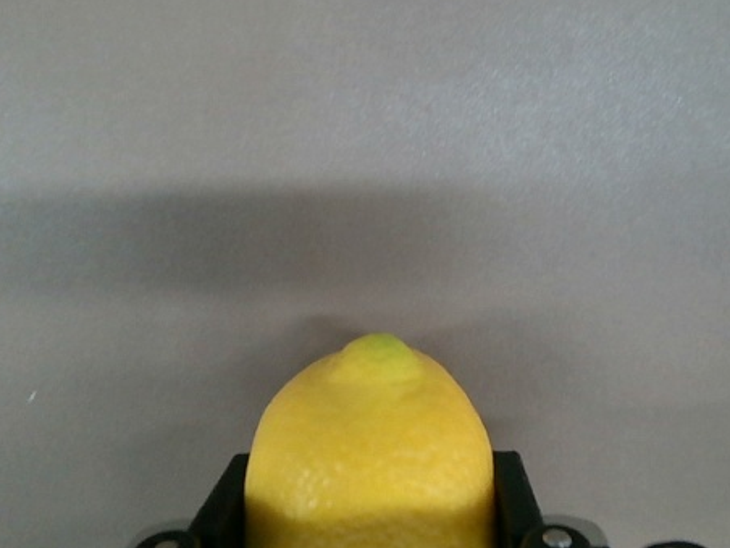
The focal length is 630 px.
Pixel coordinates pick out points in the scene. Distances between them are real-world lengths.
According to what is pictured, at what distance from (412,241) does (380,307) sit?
0.022 meters

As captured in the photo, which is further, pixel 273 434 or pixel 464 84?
pixel 464 84

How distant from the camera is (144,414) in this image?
0.195 m

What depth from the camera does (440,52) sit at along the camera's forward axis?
0.560ft

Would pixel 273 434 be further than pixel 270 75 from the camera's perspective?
No

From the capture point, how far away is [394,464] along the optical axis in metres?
0.131

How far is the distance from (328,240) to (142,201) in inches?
2.14

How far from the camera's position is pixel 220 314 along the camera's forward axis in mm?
188

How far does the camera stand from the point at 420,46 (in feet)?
0.560

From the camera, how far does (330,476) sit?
0.428 feet

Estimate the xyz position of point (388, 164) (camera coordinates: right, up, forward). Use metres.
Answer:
(0.007, 0.031, 0.177)

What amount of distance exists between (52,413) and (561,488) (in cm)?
15.6

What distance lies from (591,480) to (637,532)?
2.3 centimetres

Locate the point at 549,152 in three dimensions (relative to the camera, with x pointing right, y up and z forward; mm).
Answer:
(52, 34, 172)

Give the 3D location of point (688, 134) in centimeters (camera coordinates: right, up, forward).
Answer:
(9.2, 3.9, 16.8)

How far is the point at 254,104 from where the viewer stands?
177 mm

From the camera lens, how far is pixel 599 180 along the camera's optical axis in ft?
0.566

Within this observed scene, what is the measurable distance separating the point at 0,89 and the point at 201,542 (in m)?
0.139

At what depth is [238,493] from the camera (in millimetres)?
141

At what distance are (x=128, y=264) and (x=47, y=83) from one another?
55 millimetres
